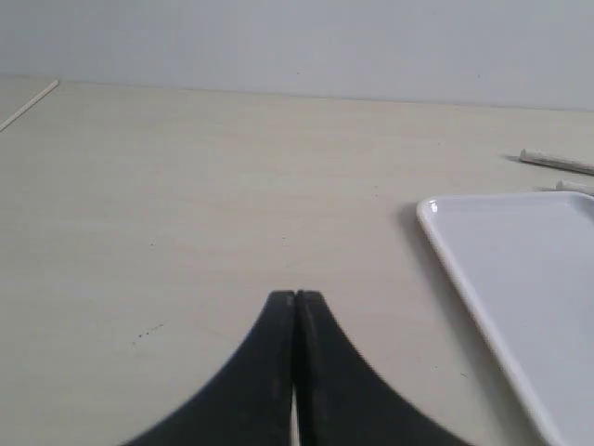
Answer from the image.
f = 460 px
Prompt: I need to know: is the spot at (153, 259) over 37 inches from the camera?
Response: No.

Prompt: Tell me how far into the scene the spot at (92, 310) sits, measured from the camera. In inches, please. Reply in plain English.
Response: 13.2 inches.

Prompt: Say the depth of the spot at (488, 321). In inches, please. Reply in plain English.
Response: It's about 13.3 inches away.

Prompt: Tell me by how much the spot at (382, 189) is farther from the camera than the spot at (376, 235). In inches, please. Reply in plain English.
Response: 2.5 inches.

